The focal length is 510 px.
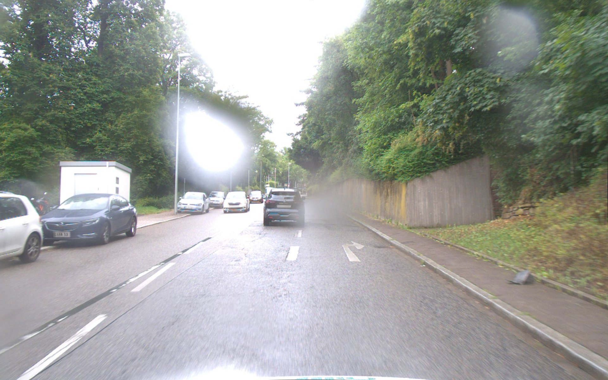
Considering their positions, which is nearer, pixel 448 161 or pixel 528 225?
pixel 528 225

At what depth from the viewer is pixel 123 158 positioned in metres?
36.1

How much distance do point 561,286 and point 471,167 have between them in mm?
12569

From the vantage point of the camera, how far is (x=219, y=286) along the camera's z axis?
8.20 metres

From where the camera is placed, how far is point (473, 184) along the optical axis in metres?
19.6

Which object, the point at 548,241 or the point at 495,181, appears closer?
the point at 548,241

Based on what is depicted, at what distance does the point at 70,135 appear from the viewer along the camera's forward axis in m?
34.9

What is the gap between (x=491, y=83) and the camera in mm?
14229

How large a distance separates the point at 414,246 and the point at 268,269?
5.09m

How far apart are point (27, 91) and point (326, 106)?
2083 cm

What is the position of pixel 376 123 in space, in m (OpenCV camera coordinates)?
(3.20, -2.84, 24.24)

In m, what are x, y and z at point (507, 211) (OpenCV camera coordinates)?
(7.35, 0.88, 18.96)

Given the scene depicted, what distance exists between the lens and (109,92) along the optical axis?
36337mm

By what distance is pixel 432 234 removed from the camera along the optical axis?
51.8 feet

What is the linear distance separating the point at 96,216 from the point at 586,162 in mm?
13003

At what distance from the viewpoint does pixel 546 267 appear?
28.8 feet

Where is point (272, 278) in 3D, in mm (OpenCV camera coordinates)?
(-631, 1530, 8949)

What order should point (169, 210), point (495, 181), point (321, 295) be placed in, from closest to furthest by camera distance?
point (321, 295), point (495, 181), point (169, 210)

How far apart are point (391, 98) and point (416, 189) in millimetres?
6941

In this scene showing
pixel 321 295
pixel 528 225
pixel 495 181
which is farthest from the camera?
pixel 495 181

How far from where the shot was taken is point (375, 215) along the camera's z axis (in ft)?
93.3

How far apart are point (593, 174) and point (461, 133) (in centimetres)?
633
